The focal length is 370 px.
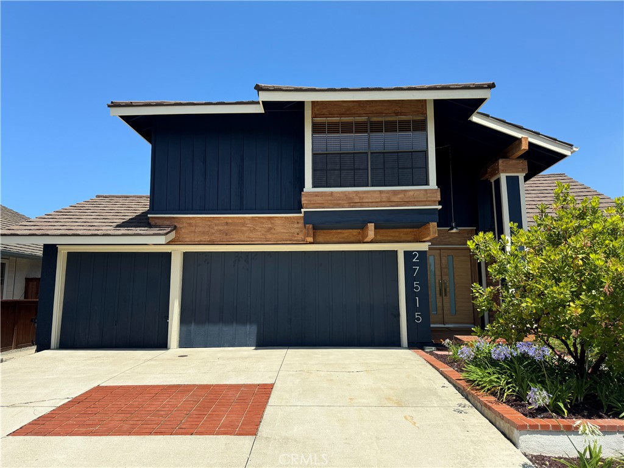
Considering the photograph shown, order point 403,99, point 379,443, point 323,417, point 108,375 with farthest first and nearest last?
1. point 403,99
2. point 108,375
3. point 323,417
4. point 379,443

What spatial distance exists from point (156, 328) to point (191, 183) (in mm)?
3636

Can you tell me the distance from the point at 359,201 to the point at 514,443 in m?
5.38

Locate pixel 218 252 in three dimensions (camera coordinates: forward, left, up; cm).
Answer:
(935, 234, -46)

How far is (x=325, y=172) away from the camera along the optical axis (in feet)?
28.3

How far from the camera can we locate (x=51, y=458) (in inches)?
145

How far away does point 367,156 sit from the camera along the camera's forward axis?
8617mm

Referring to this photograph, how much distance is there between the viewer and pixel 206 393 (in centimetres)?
554

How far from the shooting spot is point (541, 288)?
14.8 feet

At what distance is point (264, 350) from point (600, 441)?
645cm

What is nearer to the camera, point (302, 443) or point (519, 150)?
point (302, 443)

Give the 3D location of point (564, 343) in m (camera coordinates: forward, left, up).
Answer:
(4.94, -3.34, -1.44)

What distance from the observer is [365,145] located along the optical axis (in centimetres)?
866

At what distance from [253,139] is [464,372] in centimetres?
680

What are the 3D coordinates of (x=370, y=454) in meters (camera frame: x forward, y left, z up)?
(3.71, -0.58, -2.18)

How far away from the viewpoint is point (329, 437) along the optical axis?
160 inches

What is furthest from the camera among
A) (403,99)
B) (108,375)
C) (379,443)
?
(403,99)

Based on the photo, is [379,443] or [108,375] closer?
[379,443]

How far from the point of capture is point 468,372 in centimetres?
584

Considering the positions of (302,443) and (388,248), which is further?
(388,248)

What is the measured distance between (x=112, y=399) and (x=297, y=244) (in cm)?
510

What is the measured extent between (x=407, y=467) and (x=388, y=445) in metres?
0.44

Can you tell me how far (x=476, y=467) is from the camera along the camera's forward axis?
347 cm
